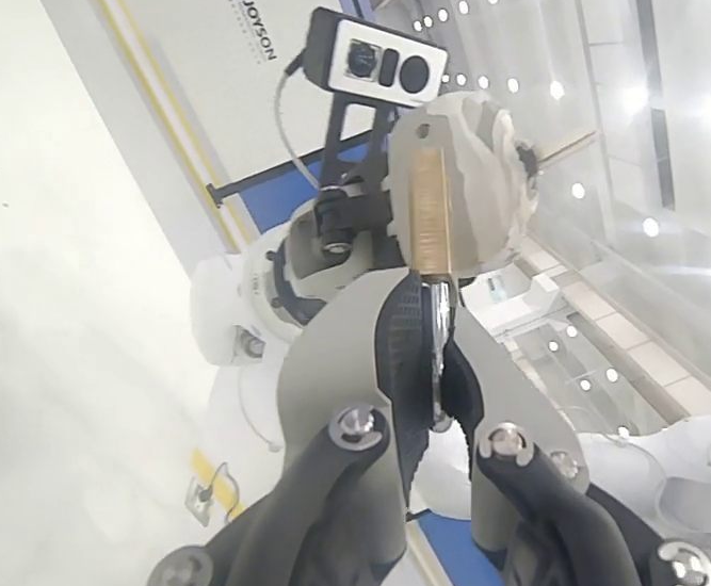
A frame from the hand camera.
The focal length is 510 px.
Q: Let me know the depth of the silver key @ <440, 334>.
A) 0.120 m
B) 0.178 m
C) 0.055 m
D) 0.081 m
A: A) 0.120 m
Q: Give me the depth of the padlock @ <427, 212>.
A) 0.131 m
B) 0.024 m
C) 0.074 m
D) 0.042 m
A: A) 0.131 m
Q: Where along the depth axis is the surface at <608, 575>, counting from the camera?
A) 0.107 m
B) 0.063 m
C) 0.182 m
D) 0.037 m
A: B) 0.063 m
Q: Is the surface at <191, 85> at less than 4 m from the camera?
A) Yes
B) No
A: A) Yes
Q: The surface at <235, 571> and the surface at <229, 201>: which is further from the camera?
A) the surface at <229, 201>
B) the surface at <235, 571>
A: A) the surface at <229, 201>
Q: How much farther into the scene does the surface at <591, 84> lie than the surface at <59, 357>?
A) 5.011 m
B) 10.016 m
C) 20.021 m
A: A) 5.011 m
